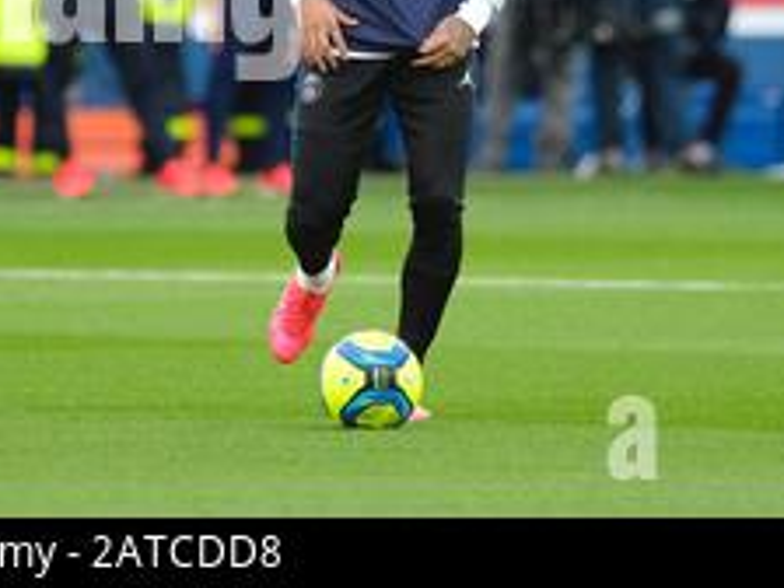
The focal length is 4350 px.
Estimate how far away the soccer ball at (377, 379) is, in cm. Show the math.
Opposite edges: (318, 379), (424, 379)
Physical size ≈ 30.6 cm
Apparent size = 424 − 318 = 106 px
Distance = focal length × physical size ÷ apparent size = 4350 × 30.6 ÷ 106 = 1255.8 cm
